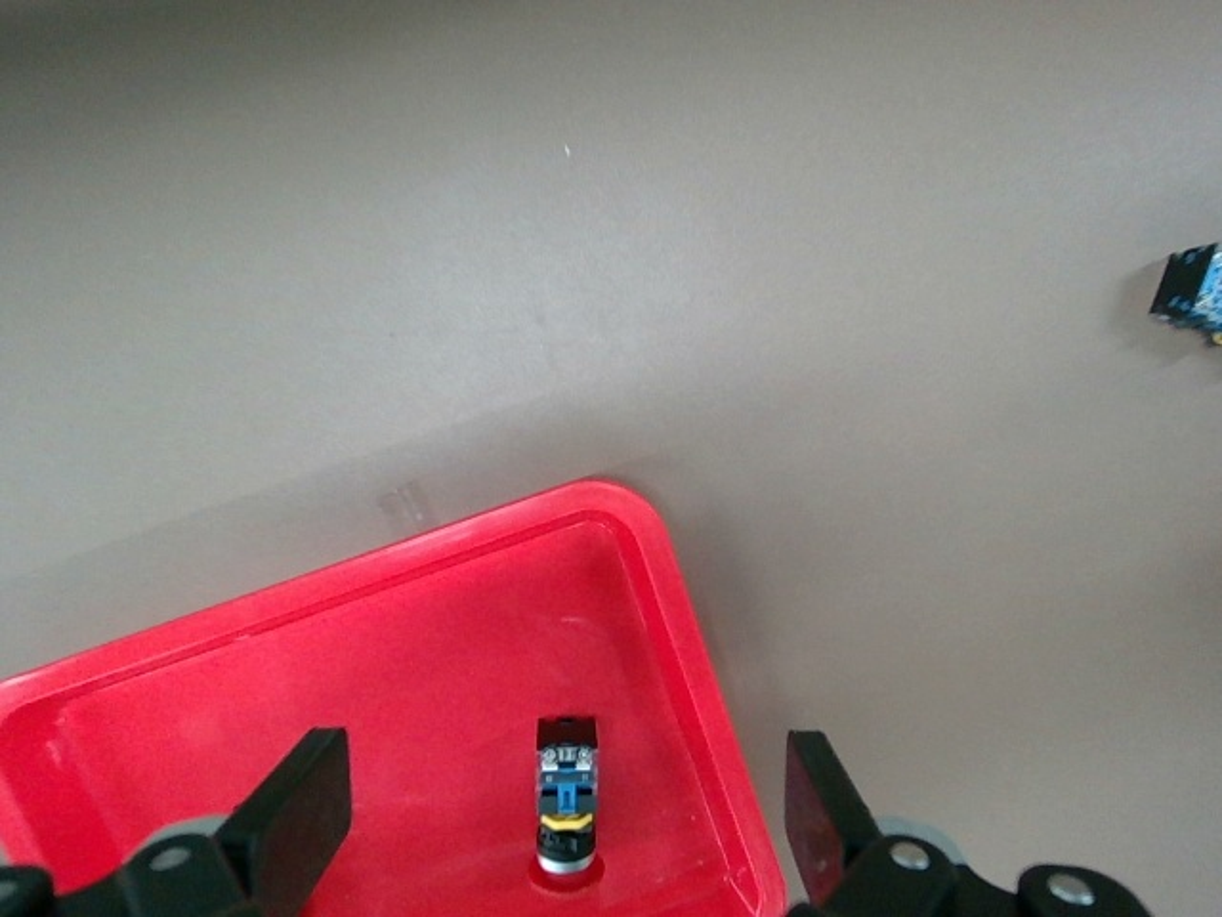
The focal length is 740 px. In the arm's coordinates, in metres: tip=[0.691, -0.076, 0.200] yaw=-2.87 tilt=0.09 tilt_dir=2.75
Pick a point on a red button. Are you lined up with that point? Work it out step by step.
Red button: at (569, 795)
Going straight down, the gripper lands at: (567, 535)
Gap right in the picture ≈ -0.003 m
Gap up in the picture ≈ -0.118 m
Picture right, in the arm's axes = (cos(yaw), sin(yaw)) = (cos(-2.87), sin(-2.87)) = (-0.963, -0.268)
Picture up, in the arm's axes = (-sin(yaw), cos(yaw)) = (0.268, -0.963)
Move = gap right × picture right + gap up × picture up = -0.003 × (-0.963, -0.268) + (-0.118) × (0.268, -0.963) = (-0.029, 0.114) m
Target = tip + move = (0.691, -0.076) + (-0.029, 0.114) = (0.662, 0.038) m
Length of the move = √((-0.029)² + 0.114²) = 0.118 m
Lined up (within 0.02 m)? 0.118 ≥ 0.02, so no
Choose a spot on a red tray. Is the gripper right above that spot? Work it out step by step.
Red tray: at (289, 688)
Going straight down, the gripper lands at: (567, 535)
Gap right in the picture ≈ -0.139 m
Gap up in the picture ≈ -0.072 m
Picture right, in the arm's axes = (cos(yaw), sin(yaw)) = (cos(-2.87), sin(-2.87)) = (-0.963, -0.268)
Picture up, in the arm's axes = (-sin(yaw), cos(yaw)) = (0.268, -0.963)
Move = gap right × picture right + gap up × picture up = -0.139 × (-0.963, -0.268) + (-0.072) × (0.268, -0.963) = (0.115, 0.107) m
Target = tip + move = (0.691, -0.076) + (0.115, 0.107) = (0.806, 0.031) m
Length of the move = √(0.115² + 0.107²) = 0.157 m
Lined up (within 0.02 m)? 0.157 ≥ 0.02, so no
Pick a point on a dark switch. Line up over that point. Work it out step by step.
Dark switch: at (1190, 293)
Going straight down, the gripper lands at: (567, 535)
Gap right in the picture ≈ 0.307 m
Gap up in the picture ≈ 0.113 m
Picture right, in the arm's axes = (cos(yaw), sin(yaw)) = (cos(-2.87), sin(-2.87)) = (-0.963, -0.268)
Picture up, in the arm's axes = (-sin(yaw), cos(yaw)) = (0.268, -0.963)
Move = gap right × picture right + gap up × picture up = 0.307 × (-0.963, -0.268) + 0.113 × (0.268, -0.963) = (-0.265, -0.191) m
Target = tip + move = (0.691, -0.076) + (-0.265, -0.191) = (0.426, -0.267) m
Length of the move = √((-0.265)² + (-0.191)²) = 0.327 m
Lined up before moving (within 0.02 m)? 0.327 ≥ 0.02, so no
